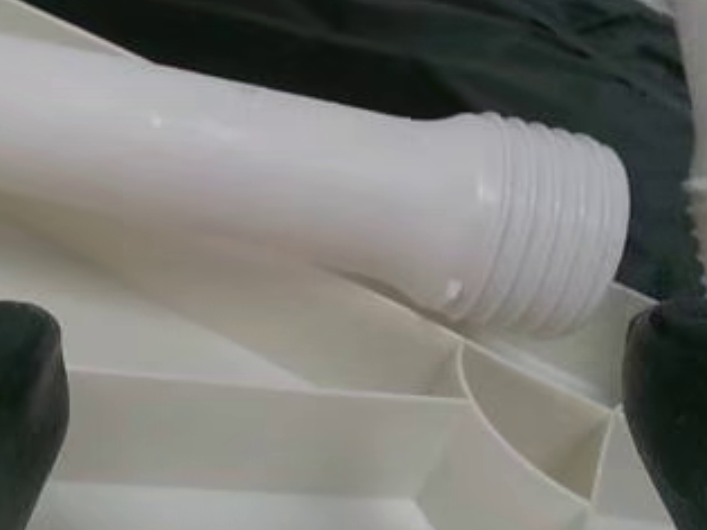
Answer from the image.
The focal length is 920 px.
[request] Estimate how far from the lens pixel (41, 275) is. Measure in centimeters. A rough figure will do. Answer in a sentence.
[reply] Measured from the camera, pixel (41, 275) is 21 cm away.
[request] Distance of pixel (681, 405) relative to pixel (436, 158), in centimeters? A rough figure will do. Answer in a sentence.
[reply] The distance separating pixel (436, 158) and pixel (681, 405) is roughly 11 cm.
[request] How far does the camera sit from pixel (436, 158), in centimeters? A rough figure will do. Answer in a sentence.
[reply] The estimated depth of pixel (436, 158) from the camera is 20 cm.
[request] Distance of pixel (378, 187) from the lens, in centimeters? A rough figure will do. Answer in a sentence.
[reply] From the lens, pixel (378, 187) is about 20 cm away.
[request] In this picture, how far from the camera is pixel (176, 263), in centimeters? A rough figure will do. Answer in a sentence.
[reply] From the look of it, pixel (176, 263) is 21 cm from the camera.
